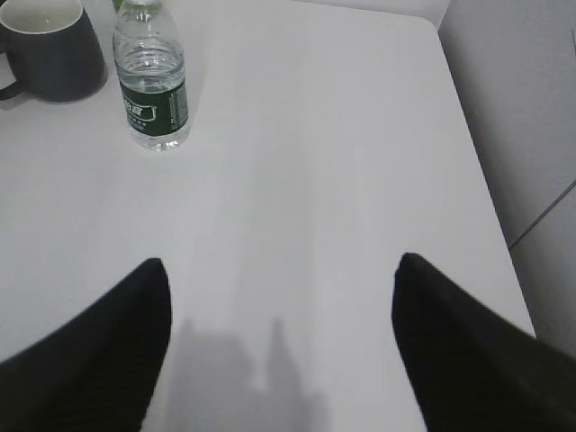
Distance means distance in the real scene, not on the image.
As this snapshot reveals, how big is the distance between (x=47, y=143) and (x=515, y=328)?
1.615 feet

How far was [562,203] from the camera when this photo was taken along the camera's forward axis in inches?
17.01

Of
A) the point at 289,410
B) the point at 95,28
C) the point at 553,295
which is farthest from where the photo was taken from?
the point at 95,28

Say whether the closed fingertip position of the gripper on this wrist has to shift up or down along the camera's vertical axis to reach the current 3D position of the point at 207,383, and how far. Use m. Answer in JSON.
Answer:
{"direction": "down", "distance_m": 0.112}

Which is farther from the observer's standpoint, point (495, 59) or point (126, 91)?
point (495, 59)

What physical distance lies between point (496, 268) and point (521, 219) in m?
0.10

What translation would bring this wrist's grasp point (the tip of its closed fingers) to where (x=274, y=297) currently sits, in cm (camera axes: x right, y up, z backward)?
(-1.3, -5.9, -26.0)

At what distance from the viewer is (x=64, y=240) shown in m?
0.40

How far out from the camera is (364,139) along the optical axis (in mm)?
521

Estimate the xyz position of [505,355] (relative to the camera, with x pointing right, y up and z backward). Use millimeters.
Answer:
(35, -26, -73)

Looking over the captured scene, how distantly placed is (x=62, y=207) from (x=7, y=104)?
0.17 metres

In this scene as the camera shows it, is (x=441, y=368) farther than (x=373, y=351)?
No

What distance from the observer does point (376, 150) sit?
511 mm

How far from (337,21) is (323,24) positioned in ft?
0.09

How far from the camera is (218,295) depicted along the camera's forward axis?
1.236 feet

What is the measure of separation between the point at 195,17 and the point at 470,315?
66.1cm

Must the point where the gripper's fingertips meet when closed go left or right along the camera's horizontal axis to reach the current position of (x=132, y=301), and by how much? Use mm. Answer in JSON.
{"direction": "left", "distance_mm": 32}

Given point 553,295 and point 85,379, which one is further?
point 553,295

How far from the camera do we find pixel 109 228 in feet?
1.34

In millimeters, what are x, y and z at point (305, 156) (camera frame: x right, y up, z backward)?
(17, 49, -494)

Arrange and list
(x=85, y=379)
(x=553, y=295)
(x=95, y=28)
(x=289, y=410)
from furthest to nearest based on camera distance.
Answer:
(x=95, y=28)
(x=553, y=295)
(x=289, y=410)
(x=85, y=379)

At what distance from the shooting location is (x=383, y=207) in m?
0.46

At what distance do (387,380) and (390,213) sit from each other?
0.17m

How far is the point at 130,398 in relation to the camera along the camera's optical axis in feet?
0.31

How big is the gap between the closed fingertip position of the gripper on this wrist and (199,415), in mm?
243

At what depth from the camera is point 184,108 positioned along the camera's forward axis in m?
0.46

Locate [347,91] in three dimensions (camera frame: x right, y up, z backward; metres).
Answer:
(0.076, 0.141, -0.577)
